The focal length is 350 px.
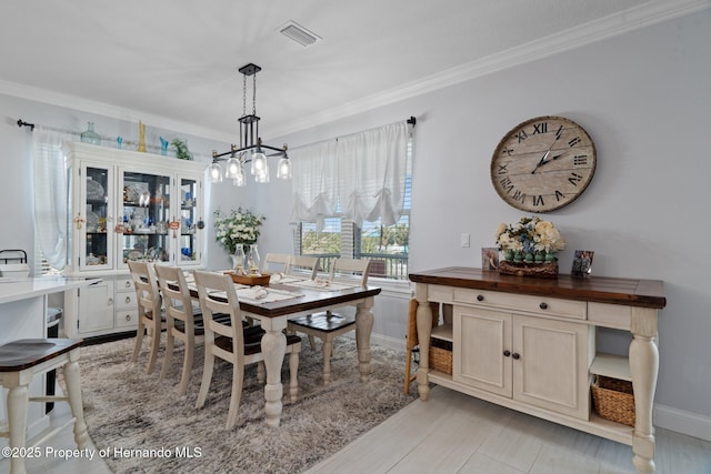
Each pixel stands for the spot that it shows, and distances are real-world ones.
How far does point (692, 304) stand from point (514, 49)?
2144 mm

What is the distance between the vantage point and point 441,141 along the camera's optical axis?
3.28 meters

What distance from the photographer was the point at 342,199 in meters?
4.02

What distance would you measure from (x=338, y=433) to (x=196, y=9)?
2.79m

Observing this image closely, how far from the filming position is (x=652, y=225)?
2.26 metres

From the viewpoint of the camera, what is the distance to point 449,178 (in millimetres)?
3217

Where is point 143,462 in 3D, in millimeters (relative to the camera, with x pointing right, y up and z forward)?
(-1084, -1155, 1806)

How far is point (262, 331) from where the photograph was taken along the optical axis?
262 cm

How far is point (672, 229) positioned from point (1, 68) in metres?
5.35

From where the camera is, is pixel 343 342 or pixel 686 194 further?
pixel 343 342

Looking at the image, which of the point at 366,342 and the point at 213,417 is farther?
the point at 366,342

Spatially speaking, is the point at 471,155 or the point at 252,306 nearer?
the point at 252,306

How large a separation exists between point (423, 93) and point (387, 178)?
875mm

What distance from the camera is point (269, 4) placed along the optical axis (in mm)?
2240

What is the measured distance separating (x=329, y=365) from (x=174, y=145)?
11.4 feet

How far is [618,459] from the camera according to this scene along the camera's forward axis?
1869mm

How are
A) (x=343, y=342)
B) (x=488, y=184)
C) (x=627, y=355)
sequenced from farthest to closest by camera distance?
(x=343, y=342) > (x=488, y=184) > (x=627, y=355)

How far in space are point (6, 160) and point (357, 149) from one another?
3466mm

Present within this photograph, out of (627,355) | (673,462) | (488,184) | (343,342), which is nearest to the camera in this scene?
(673,462)

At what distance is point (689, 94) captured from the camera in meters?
2.15

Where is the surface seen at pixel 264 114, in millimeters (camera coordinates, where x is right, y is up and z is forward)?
(-1102, 1488, 4293)

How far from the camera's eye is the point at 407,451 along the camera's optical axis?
1926mm

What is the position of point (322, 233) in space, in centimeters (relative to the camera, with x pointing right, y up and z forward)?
(-42, 4, 449)
